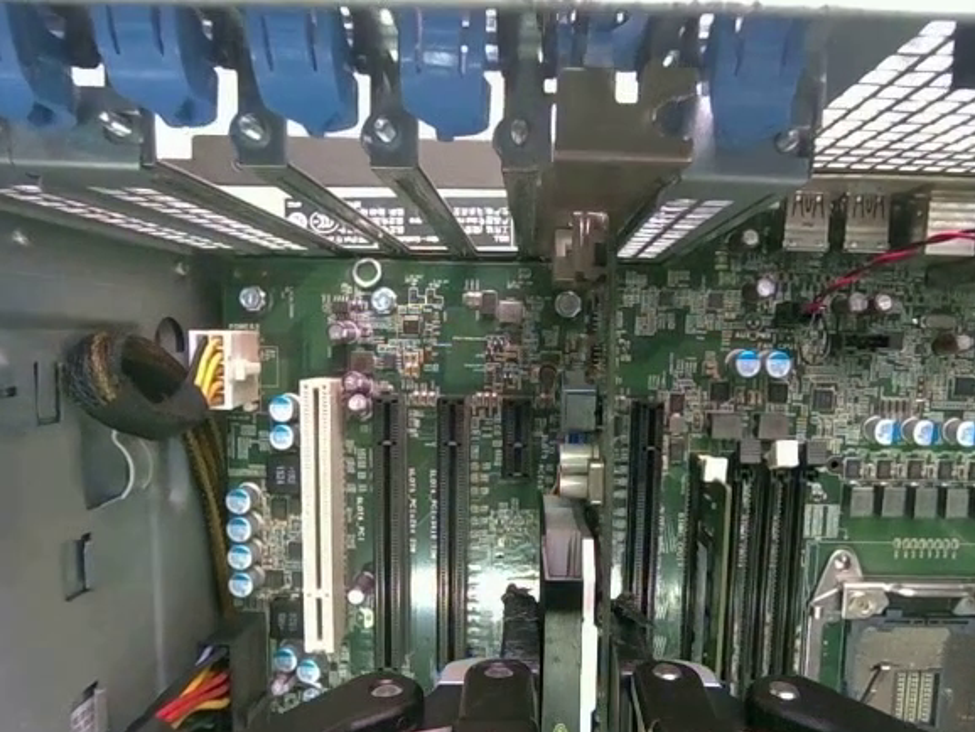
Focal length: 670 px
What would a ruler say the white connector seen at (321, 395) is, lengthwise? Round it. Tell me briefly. 9 cm or so.
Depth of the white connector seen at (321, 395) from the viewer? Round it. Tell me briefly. Estimated at 20 cm.
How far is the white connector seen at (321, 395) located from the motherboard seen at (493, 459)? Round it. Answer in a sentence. They're about 6 cm apart.
